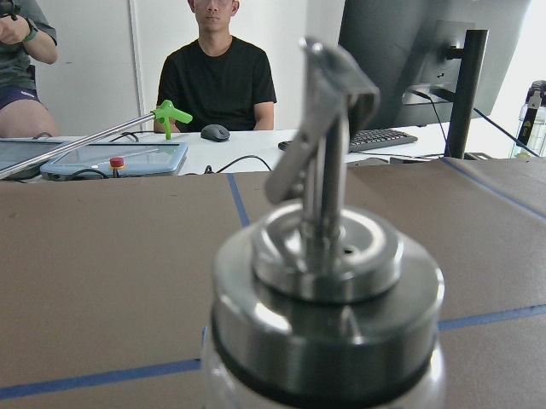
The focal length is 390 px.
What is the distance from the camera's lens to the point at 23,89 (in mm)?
1448

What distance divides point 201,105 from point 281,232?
1.573 meters

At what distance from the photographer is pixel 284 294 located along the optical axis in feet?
0.513

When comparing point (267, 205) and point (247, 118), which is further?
point (247, 118)

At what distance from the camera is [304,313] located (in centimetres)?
14.9

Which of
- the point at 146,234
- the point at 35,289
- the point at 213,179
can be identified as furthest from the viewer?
the point at 213,179

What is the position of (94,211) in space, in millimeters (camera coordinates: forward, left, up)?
(514, 234, -11)

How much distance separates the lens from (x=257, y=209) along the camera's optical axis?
0.534m

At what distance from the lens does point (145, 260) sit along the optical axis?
0.412 meters

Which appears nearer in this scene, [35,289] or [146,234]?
[35,289]

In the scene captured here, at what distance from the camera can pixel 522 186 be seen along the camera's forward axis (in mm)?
647

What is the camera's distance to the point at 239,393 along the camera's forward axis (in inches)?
6.38

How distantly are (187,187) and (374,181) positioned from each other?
0.299 m

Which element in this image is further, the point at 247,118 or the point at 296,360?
the point at 247,118

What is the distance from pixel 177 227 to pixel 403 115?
0.594 meters

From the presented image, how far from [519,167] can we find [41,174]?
998 mm

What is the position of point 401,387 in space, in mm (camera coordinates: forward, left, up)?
(152, -49, -71)

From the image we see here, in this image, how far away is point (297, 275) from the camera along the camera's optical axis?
0.495 feet

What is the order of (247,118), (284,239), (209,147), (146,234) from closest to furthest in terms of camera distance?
(284,239) → (146,234) → (209,147) → (247,118)

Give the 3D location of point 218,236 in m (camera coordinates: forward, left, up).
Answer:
(0.464, 0.065, -0.039)

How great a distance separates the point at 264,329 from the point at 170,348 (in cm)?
18.3

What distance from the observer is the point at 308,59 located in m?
0.165

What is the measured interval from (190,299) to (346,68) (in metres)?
0.266
